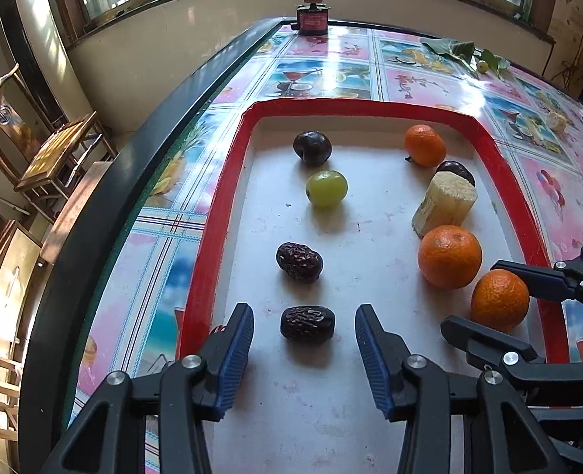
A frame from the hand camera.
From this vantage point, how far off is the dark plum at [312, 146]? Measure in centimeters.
Approximately 17.6 cm.
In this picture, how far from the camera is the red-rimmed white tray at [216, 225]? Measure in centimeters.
Approximately 14.5 cm.
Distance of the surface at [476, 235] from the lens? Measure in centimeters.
Approximately 15.2 cm.
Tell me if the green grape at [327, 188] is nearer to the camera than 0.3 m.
Yes.
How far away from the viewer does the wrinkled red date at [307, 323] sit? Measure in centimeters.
Approximately 11.9 cm.
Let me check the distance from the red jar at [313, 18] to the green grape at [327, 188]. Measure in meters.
Approximately 0.403 m.
